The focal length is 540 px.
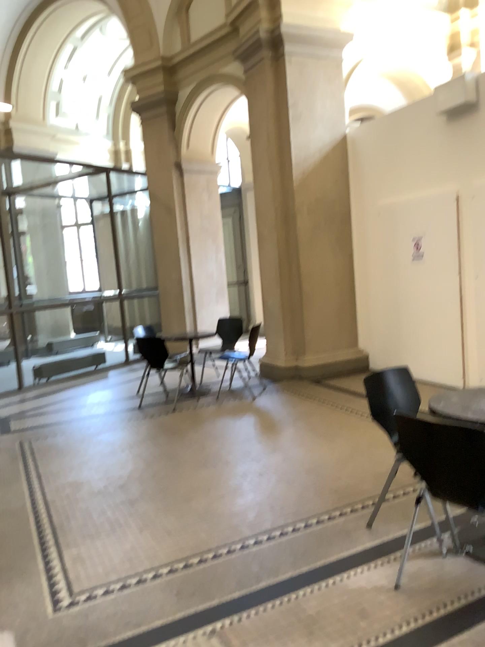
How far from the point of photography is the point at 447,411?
101 inches

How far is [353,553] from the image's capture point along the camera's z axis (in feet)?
8.74

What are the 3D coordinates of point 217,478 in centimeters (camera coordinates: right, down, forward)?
(-19, 111, 380)

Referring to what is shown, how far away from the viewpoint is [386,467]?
3764 mm

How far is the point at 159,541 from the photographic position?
9.75 feet

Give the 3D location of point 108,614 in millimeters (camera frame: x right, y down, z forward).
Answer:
(-596, 1292, 2369)

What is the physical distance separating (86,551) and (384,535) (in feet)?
5.24

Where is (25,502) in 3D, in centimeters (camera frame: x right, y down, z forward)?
(-147, 122, 361)

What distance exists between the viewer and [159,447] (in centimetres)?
455

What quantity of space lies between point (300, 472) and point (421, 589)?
57.6 inches

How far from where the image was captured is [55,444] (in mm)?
4797

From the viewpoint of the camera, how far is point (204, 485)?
3684 millimetres

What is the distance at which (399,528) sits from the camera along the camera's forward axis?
9.38ft

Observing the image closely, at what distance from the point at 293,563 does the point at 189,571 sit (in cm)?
51

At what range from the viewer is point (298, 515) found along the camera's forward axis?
10.3 ft
